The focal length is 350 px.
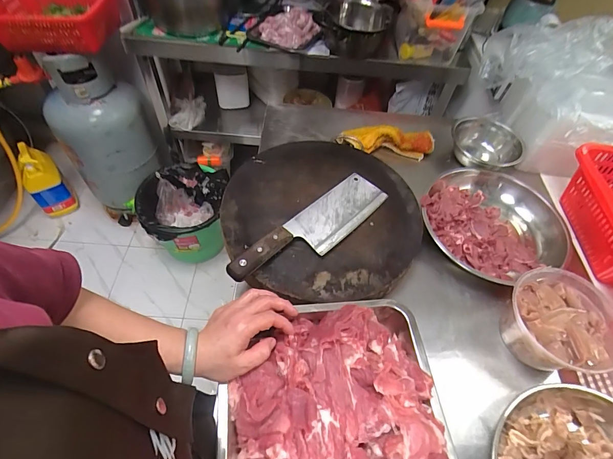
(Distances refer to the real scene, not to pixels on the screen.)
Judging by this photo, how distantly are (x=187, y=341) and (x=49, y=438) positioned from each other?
26.8 cm

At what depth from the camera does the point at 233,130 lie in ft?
4.101

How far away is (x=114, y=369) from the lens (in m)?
0.195

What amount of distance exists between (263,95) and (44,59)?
0.670 meters

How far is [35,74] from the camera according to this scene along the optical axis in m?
1.068

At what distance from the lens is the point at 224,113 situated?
4.290 feet

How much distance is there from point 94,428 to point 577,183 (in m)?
0.750

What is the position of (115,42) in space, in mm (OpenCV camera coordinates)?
(-596, -583, 1086)

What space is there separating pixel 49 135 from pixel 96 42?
891 millimetres

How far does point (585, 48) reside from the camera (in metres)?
0.611

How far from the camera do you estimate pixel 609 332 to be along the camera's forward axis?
46.1 cm

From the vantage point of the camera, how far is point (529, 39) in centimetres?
71.2

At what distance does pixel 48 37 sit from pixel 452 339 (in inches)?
49.25

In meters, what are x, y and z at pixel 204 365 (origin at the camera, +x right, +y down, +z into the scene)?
(-0.117, 0.156, 0.400)

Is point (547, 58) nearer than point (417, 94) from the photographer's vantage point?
Yes

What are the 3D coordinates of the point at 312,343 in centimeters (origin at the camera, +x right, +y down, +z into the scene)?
(0.8, 14.7, 44.7)

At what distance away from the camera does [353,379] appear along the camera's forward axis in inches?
16.43

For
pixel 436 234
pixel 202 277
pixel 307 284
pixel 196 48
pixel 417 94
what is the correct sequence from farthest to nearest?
pixel 202 277, pixel 417 94, pixel 196 48, pixel 436 234, pixel 307 284

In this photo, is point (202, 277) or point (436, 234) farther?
point (202, 277)

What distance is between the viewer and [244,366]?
1.336 ft

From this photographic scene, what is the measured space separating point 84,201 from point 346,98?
48.03 inches

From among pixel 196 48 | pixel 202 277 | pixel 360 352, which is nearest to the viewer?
pixel 360 352

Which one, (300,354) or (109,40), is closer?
(300,354)
